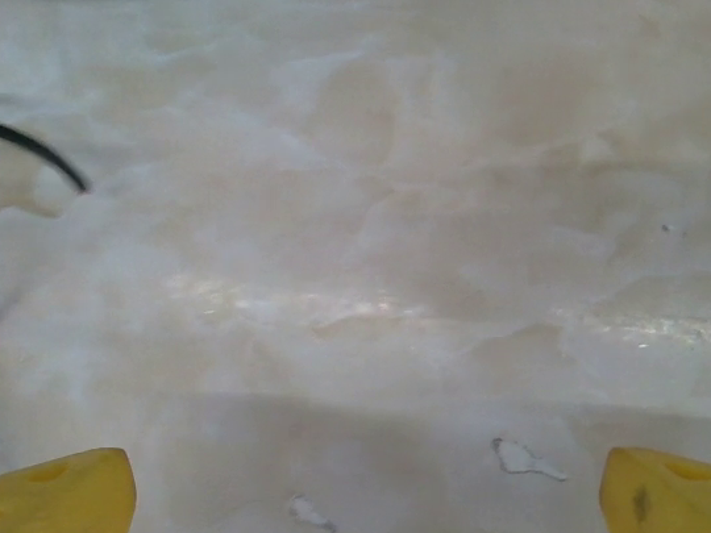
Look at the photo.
Measured from the camera, is point x=11, y=274 farther than point x=314, y=512? Write 1 for yes and 0 for no.
1
What's the z-distance of point x=535, y=48 from the camera? Roughly is fine.
Close to 12 centimeters.
Looking at this photo, is point x=548, y=473 farther from the camera than point x=190, y=45? Write 1 for yes and 0 for no.
0
How much distance separates the camera from point x=537, y=333? Roughly is fine.
Looks like 11 centimeters.
From this vantage point, how far off is point x=324, y=250? Roughly is fine.
Roughly 13 centimeters from the viewpoint.
Estimate the true distance between point x=314, y=512 and point x=190, y=45. Roughly is fine.
12 centimeters or so.
